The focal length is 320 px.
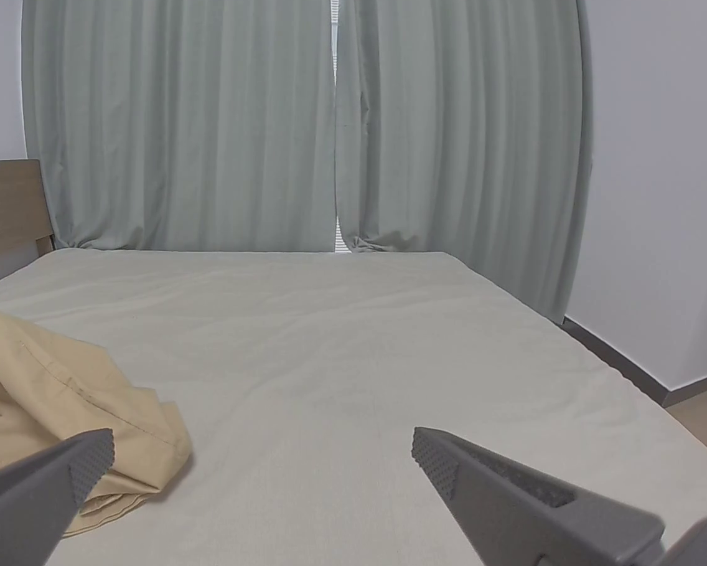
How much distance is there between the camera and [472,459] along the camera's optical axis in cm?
8.2

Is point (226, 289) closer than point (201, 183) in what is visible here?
Yes

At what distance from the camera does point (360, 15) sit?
1.147 meters

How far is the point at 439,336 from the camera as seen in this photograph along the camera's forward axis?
0.789 metres

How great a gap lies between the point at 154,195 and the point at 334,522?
56.82 inches

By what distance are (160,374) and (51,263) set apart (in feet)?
3.485

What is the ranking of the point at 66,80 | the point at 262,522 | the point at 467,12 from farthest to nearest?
1. the point at 467,12
2. the point at 66,80
3. the point at 262,522

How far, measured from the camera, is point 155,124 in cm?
114.0

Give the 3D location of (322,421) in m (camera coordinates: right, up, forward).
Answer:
(-0.040, -0.212, 0.477)

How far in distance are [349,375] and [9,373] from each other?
54.0 cm

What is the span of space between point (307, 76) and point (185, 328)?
1128 millimetres

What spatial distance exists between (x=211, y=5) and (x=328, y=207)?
1049 millimetres

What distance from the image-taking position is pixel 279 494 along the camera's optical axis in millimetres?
346

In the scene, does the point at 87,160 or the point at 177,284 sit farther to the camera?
the point at 87,160

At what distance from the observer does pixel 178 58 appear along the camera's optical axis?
1.045 metres

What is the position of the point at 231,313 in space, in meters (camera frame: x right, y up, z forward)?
(-0.310, -0.081, 0.791)

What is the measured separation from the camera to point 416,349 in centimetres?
72.3

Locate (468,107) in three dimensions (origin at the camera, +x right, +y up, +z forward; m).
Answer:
(0.555, 0.769, 1.363)

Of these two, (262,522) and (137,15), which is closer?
(262,522)

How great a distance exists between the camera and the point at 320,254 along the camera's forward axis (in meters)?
1.420

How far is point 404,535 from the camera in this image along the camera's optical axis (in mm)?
318

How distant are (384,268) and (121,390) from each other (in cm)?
106.2

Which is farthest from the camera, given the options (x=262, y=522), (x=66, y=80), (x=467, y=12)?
(x=467, y=12)
